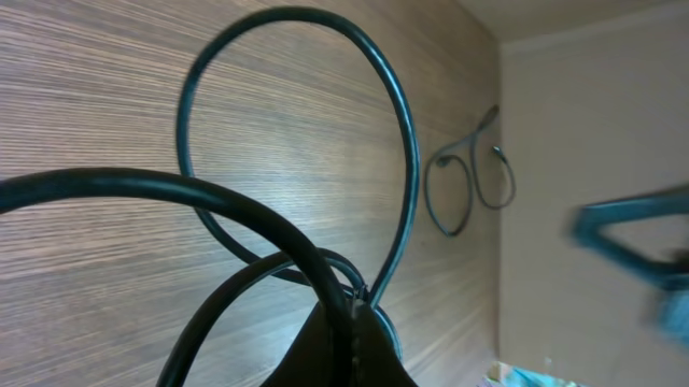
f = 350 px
The surface at (235, 369) — depth? A rough figure will do.
Answer: Approximately 31 centimeters.
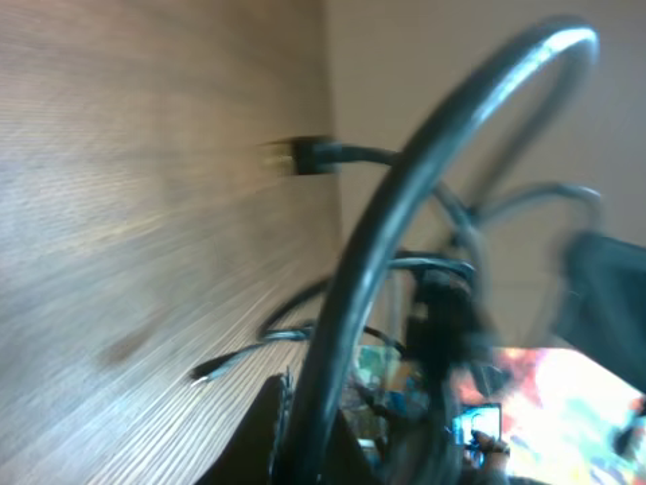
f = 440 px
The surface at (284, 388) — depth? A rough figure will do.
Answer: Approximately 9 centimeters.
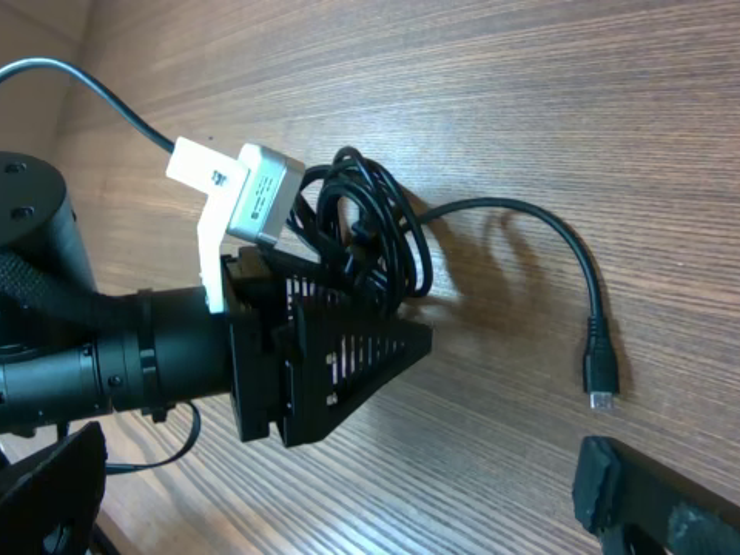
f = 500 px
The surface at (720, 279) — depth? A rough figure will do.
Answer: Approximately 23 centimeters.
